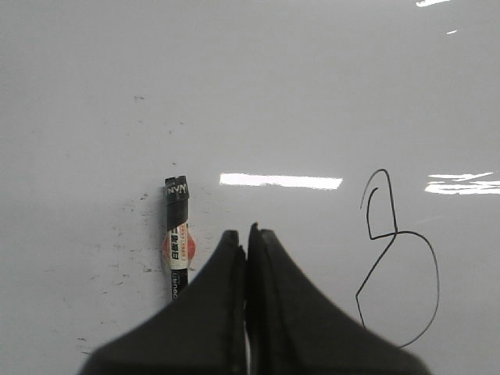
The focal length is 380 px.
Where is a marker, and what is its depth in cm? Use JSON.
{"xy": [177, 249], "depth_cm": 33.7}
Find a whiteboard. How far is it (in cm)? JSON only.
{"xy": [127, 95], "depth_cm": 36.4}
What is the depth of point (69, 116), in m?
0.355
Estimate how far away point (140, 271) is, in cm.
35.7
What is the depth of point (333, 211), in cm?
38.6
